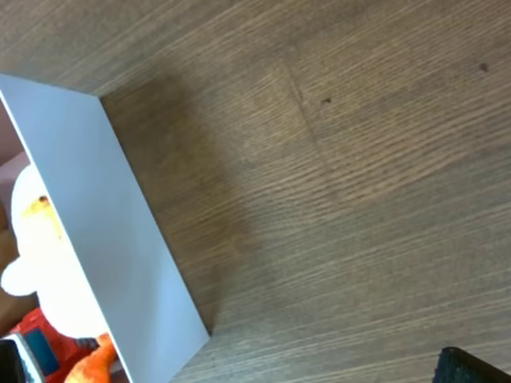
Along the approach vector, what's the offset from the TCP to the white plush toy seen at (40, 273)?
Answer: 144mm.
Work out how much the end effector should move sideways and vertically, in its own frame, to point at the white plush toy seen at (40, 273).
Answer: 120mm left; 72mm down.
